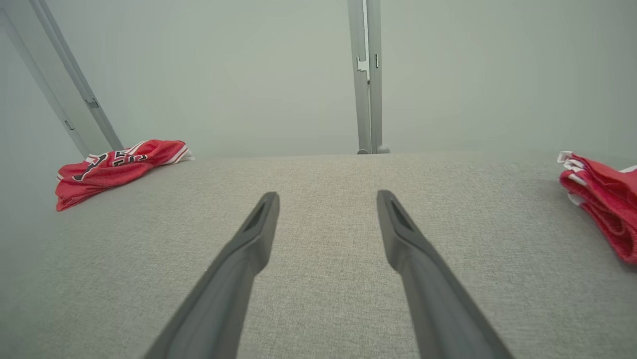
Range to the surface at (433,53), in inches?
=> 24.0 inches
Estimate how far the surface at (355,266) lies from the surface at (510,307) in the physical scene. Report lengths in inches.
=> 5.0 inches
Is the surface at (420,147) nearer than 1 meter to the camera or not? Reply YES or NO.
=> YES
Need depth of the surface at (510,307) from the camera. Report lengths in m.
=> 0.185 meters
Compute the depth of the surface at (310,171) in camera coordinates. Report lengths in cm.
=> 42.2 centimeters
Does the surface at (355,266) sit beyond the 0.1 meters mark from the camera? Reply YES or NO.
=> YES
